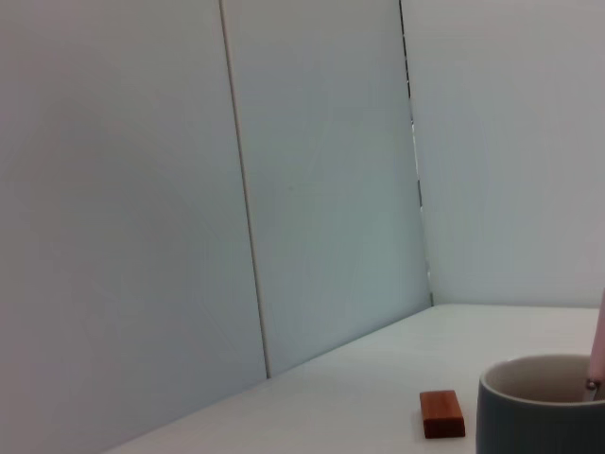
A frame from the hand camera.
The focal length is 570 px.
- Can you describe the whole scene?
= A dark grey cup with a pale inside and a small reddish-brown block sit on a white surface. Plain pale panels stand behind them, with visible seams between the panels. Part of a pink object shows at the right edge, by the cup.
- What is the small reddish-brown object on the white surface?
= A small block, possibly wooden
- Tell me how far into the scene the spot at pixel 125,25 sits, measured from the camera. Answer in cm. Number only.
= 55.4
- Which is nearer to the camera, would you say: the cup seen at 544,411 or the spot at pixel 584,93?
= cup seen at 544,411
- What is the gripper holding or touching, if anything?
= A pink part at the right edge, possibly a gripper finger, reaches into the cup, but it's not clear whether it is gripping it.
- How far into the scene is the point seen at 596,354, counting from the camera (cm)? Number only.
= 31.5
